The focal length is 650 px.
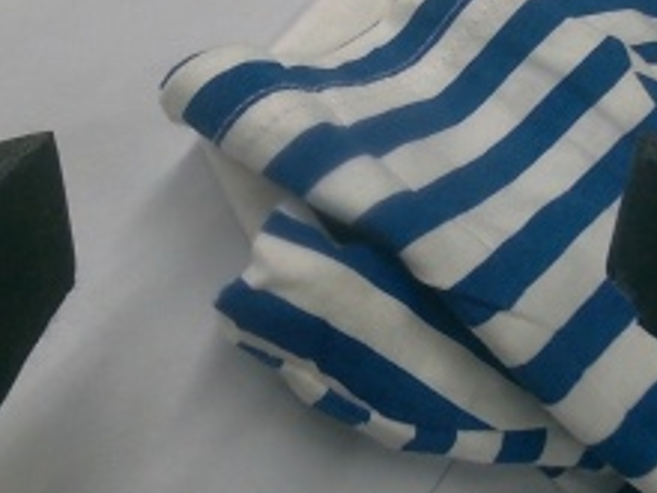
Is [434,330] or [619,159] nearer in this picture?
[434,330]

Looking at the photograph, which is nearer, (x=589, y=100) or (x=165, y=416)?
(x=165, y=416)

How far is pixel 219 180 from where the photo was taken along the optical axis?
5.66 inches

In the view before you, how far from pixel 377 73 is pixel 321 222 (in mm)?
52

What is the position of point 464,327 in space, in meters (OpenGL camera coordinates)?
(0.025, -0.015, -0.120)

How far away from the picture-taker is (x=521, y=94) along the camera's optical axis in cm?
15.0

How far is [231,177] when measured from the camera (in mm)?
139

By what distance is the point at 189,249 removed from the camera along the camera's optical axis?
0.141m

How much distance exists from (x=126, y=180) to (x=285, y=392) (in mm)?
58

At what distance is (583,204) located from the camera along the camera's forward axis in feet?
0.457

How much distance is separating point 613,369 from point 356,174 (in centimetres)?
5.7

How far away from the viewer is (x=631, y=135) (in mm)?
148

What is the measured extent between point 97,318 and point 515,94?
10.4 centimetres

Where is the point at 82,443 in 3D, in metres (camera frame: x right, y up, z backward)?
(-0.046, -0.037, -0.120)

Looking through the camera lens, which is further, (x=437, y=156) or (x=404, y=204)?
(x=437, y=156)

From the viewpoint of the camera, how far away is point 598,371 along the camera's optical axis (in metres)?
0.117

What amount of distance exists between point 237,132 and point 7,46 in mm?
74

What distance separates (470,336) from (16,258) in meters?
0.078

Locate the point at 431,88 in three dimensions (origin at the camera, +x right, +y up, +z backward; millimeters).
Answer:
(24, 37, -151)

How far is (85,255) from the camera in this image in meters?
0.134

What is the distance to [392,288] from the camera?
11.3 centimetres
